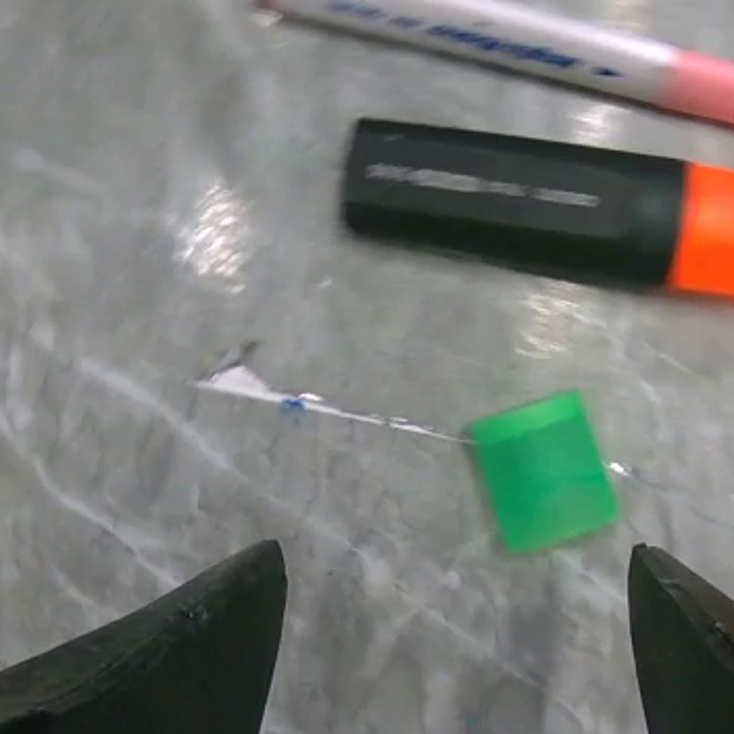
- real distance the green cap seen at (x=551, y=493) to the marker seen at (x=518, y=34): 10.0 cm.
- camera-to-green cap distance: 18.0 cm.
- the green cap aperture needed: 2.6 cm.
